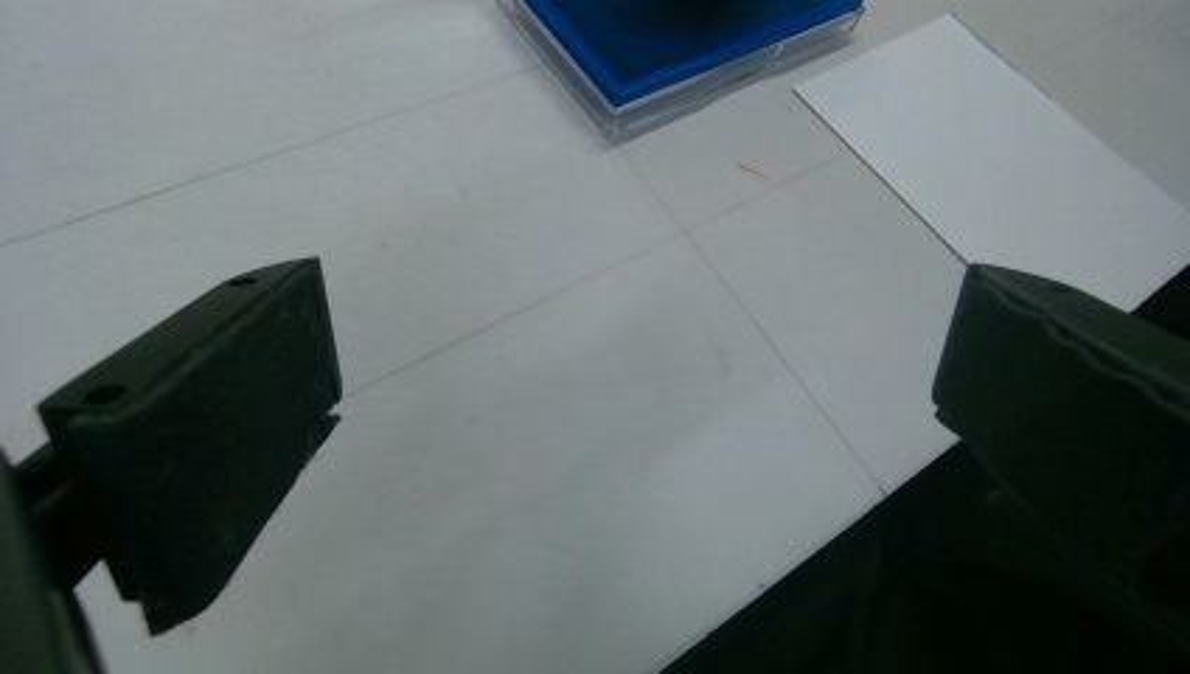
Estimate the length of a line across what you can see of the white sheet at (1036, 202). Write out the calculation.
Physical span ≈ 14.8 cm
Edges: (858, 56), (1147, 293)
Apparent span = √((1147 − 858)² + (293 − 56)²) = 374 px
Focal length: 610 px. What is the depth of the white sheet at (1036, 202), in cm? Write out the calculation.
Depth = focal length × physical span ÷ apparent span = 610 × 14.8 ÷ 374 = 24.1 cm
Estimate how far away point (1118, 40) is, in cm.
30.1
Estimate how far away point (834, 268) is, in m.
0.22
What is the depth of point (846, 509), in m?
0.18
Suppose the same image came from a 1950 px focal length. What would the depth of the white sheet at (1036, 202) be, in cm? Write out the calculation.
Depth = focal length × physical span ÷ apparent span = 1950 × 14.8 ÷ 374 = 77.2 cm
